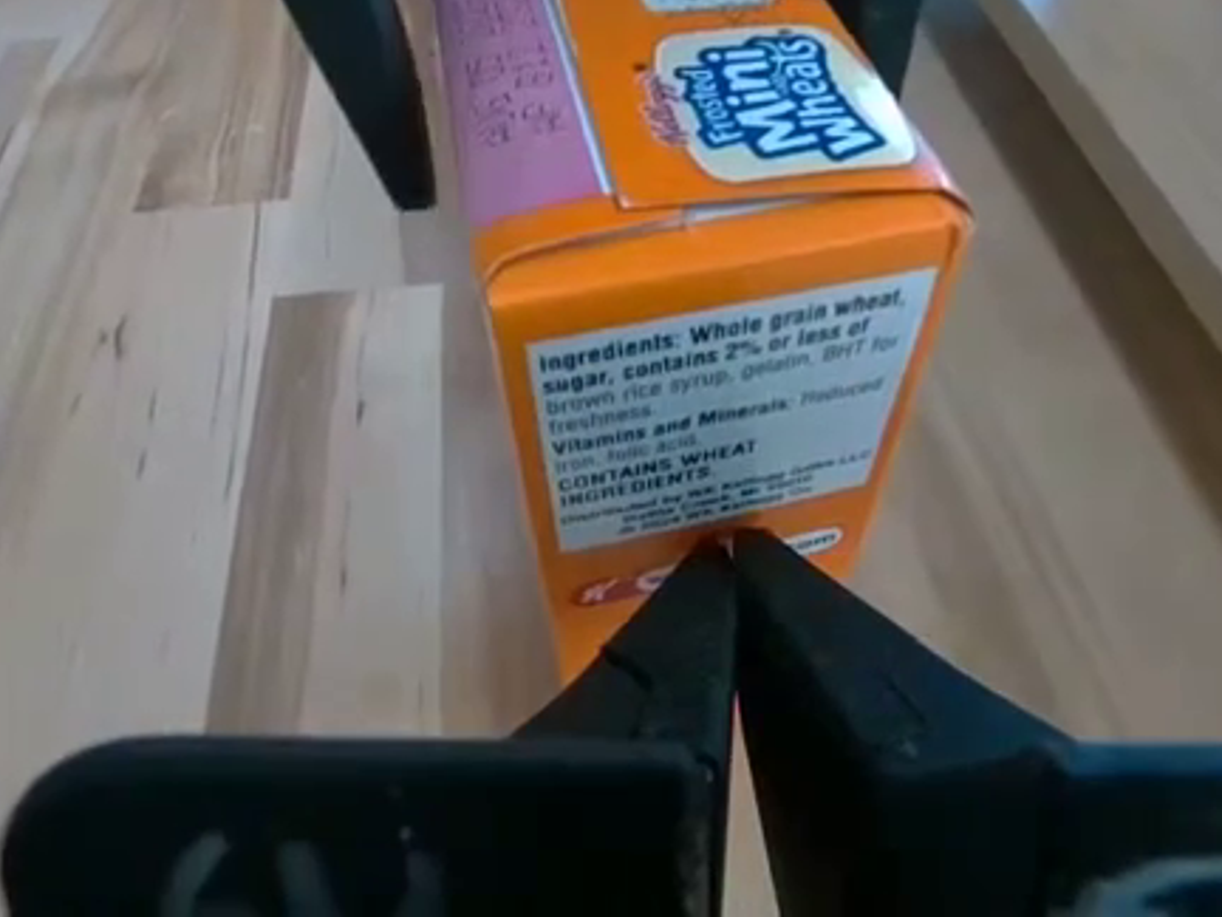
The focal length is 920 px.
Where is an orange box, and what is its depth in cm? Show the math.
Pixel: (719, 213)
Endpoints: (484, 294), (952, 194)
Apparent span = sqrt((952 - 484)^2 + (294 - 194)^2) = 479 px
Actual span ≈ 4.2 cm
Distance from the camera = focal length * actual span / apparent span = 920 * 4.2 / 479 = 8.1 cm
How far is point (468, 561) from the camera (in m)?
0.193
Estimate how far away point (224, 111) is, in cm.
29.0
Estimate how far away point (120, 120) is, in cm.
28.7
